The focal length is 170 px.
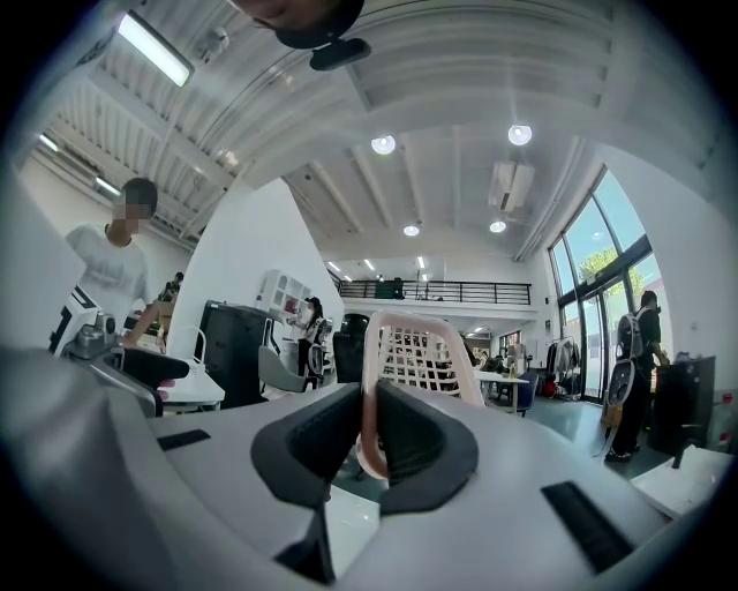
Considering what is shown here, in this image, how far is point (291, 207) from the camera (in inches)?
120.40

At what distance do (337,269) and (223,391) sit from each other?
7172 mm

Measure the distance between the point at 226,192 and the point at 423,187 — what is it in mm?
5488

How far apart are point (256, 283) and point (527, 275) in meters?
8.223

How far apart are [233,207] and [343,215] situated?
559.0cm

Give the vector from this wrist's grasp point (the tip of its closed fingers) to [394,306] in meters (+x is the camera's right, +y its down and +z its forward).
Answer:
(0.962, 0.313, 6.443)

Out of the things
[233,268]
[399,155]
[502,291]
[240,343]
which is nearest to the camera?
[240,343]

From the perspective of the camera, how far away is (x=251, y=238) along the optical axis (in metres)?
2.331

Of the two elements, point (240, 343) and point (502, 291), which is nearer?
point (240, 343)

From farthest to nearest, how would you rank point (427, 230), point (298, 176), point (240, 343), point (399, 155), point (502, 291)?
point (427, 230) > point (502, 291) > point (298, 176) > point (399, 155) > point (240, 343)

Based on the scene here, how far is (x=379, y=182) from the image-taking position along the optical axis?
17.309 ft

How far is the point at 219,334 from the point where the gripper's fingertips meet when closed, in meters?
1.665

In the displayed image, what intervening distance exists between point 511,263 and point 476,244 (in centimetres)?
155.7

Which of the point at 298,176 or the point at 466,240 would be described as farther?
the point at 466,240

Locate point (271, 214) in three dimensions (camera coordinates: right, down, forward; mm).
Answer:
(-1712, -1444, 2647)

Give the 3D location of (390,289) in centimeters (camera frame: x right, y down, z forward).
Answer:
(83.1, -30.9, 698.6)

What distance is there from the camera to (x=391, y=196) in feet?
18.932

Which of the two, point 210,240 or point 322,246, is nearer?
point 210,240

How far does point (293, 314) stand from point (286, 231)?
1.596 meters

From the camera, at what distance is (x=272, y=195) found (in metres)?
2.614

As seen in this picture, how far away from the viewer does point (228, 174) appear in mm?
1583

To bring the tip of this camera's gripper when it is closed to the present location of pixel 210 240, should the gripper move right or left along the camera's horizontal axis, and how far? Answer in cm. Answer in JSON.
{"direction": "left", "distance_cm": 156.6}

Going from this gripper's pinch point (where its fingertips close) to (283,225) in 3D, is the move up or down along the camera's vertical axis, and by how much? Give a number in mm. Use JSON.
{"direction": "up", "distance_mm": 1383}

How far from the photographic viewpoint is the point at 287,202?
2960 millimetres

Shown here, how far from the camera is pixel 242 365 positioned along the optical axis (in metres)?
1.219

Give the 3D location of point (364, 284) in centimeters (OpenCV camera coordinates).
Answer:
(-20.2, -51.8, 732.3)

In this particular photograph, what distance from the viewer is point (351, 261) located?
7.538 meters
